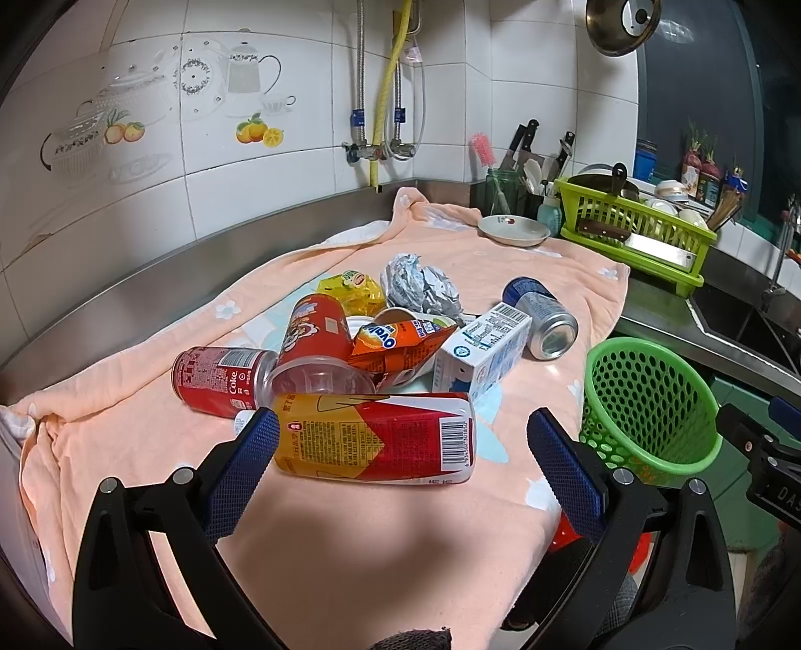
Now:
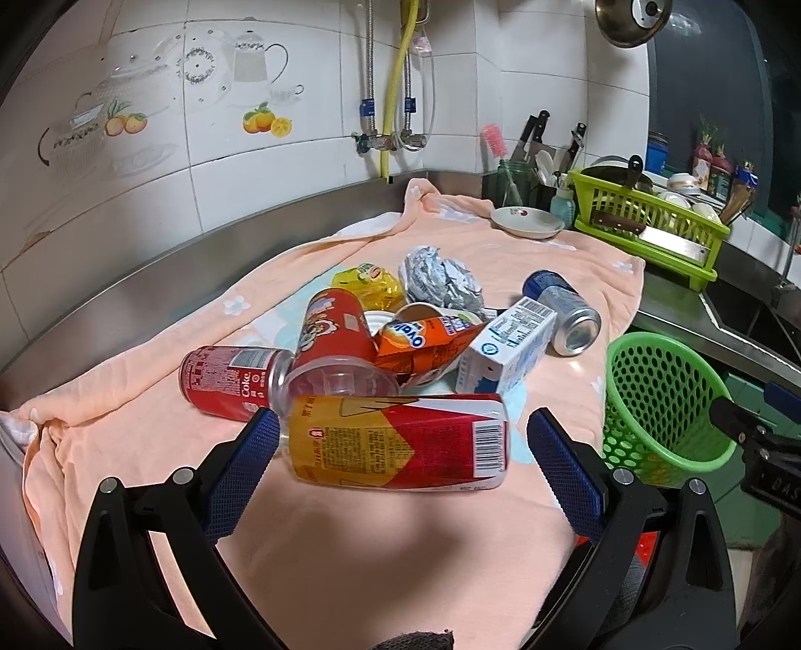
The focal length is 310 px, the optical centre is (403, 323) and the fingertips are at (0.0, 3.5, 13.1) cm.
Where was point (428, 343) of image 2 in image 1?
[399, 344]
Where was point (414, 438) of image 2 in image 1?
[384, 432]
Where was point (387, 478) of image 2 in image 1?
[359, 470]
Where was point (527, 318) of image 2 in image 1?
[501, 322]
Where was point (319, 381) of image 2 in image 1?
[301, 380]
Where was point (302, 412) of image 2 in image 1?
[282, 407]
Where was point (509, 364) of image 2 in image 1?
[480, 366]
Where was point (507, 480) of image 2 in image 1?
[477, 476]
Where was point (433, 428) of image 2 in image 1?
[402, 423]
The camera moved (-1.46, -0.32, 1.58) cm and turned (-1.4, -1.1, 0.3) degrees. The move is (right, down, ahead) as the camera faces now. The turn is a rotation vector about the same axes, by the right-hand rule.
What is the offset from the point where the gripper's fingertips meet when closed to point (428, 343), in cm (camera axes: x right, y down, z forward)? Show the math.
Same point in image 1: (399, 344)
Lens distortion: small
With the camera's turn undone = (399, 344) rotated by (1.4, 1.1, -0.3) degrees = (405, 336)
Disparity in x = 405 - 428 = -23 px
Pixels from centre = 405 - 403 = 2 px
Depth = (focal length × move right - pixels from centre × move ahead) / disparity = (310 × (-1.46) - 2 × 1.58) / (-23) = (-452.6 - 3.16) / (-23) = -455.76 / (-23) = 19.8 cm
Right of the camera = (x - centre x) × depth / focal length = (428 - 403) × 19.8 / 310 = 1.6 cm
Down from the camera = (y - centre y) × depth / focal length = (343 - 323) × 19.8 / 310 = 1.3 cm
Offset = (right, down, depth) - fingertips = (1.6, 1.3, 19.8) - (0.0, 3.5, 13.1) = (1.6, -2.2, 6.7) cm
Between the fingers? no
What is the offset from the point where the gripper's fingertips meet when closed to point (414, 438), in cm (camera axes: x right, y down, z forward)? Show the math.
Same point in image 1: (384, 432)
Lens distortion: too large to triangulate
Depth ≈ 17.5 cm
Right of the camera ≈ 0.6 cm
Down from the camera ≈ 6.9 cm
Offset = (right, down, depth) - fingertips = (0.6, 6.9, 17.5) - (0.0, 3.5, 13.1) = (0.6, 3.4, 4.4) cm
Between the fingers? no
